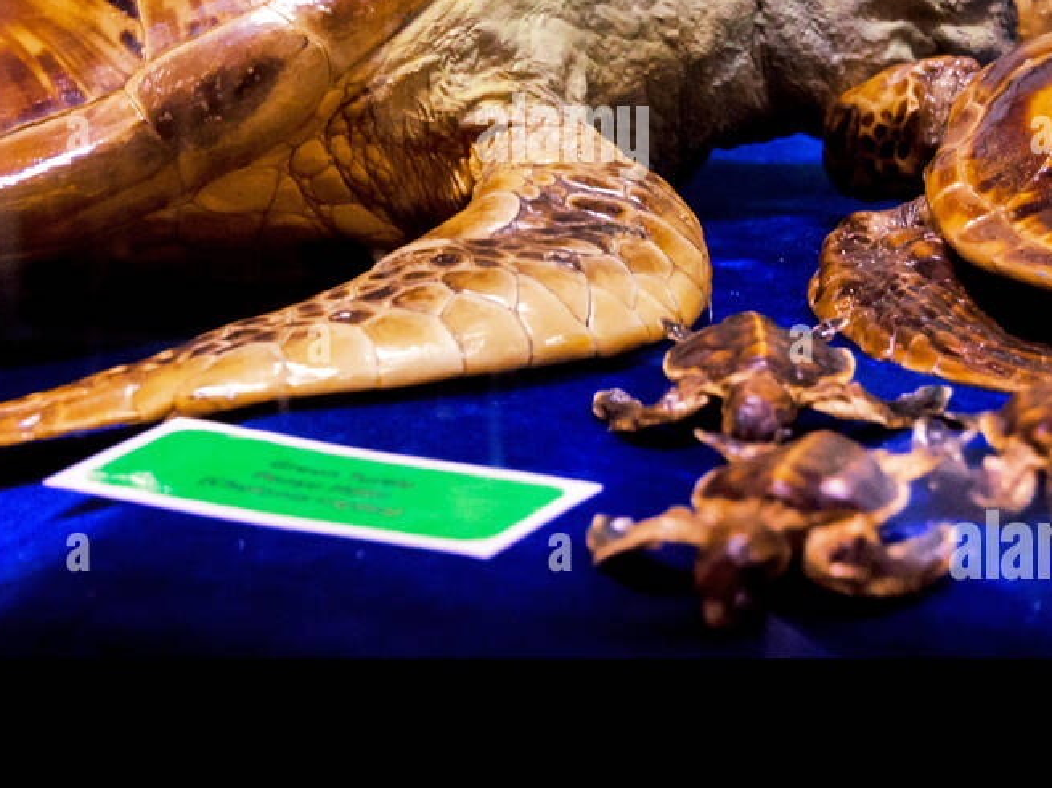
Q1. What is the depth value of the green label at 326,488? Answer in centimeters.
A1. Roughly 44.2 cm

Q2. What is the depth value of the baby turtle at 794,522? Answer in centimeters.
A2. Roughly 39.0 cm

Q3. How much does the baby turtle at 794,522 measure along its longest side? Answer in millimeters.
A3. Roughly 79 mm

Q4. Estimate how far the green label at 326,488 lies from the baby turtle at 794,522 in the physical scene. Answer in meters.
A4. Roughly 0.120 m

